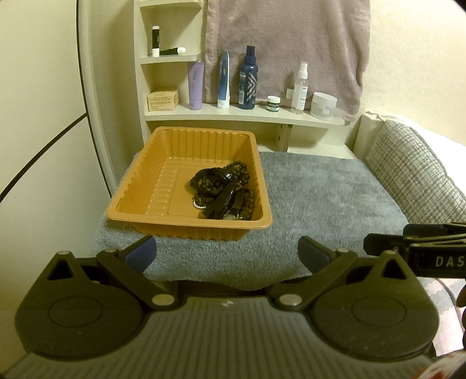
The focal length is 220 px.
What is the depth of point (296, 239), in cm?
31.5
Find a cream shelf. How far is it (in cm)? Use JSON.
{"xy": [247, 115], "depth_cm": 45.9}
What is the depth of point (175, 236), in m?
0.299
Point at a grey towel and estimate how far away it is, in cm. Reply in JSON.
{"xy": [320, 198], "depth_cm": 39.4}
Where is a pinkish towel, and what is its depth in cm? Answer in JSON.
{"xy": [288, 44], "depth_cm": 41.8}
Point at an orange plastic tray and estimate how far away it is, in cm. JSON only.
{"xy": [137, 187], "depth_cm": 31.7}
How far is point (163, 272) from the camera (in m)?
0.261
